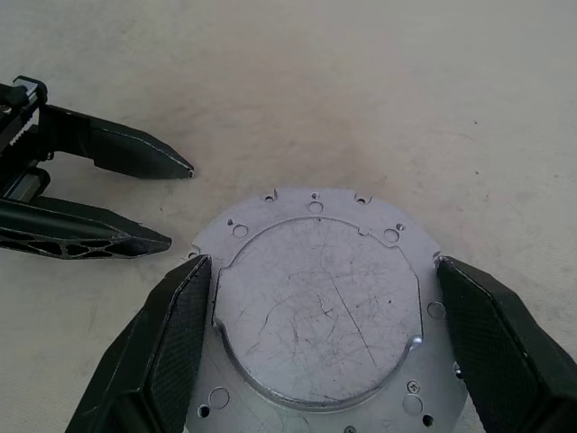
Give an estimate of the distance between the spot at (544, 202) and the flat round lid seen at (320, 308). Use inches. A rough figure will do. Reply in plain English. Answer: The direct distance between the spot at (544, 202) and the flat round lid seen at (320, 308) works out to 5 inches.
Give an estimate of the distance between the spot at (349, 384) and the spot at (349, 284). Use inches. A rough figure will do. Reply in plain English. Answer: The direct distance between the spot at (349, 384) and the spot at (349, 284) works out to 1 inch.
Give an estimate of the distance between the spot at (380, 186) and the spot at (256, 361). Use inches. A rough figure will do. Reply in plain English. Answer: The direct distance between the spot at (380, 186) and the spot at (256, 361) works out to 5 inches.
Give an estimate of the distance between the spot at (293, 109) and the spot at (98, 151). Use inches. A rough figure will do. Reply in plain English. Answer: The direct distance between the spot at (293, 109) and the spot at (98, 151) works out to 4 inches.
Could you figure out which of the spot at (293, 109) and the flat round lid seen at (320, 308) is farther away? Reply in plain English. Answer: Comparing the flat round lid seen at (320, 308) and the spot at (293, 109), the more distant object is the spot at (293, 109).
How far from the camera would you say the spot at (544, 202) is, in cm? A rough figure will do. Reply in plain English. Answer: Relative to the camera, the spot at (544, 202) sits at a depth of 16 centimeters.
